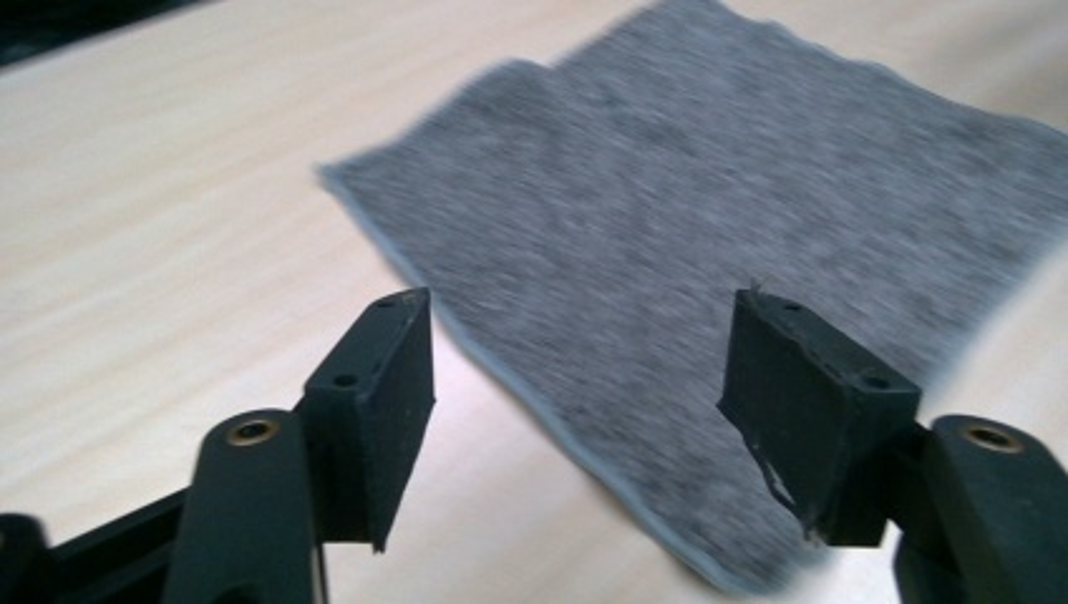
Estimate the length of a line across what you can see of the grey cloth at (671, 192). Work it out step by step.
Actual size ≈ 27.9 cm
Opposite edges: (504, 63), (925, 387)
Size in pixels = √((925 − 504)² + (387 − 63)²) = 531 px
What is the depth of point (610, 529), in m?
0.18
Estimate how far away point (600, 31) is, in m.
0.36
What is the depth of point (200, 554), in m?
0.05
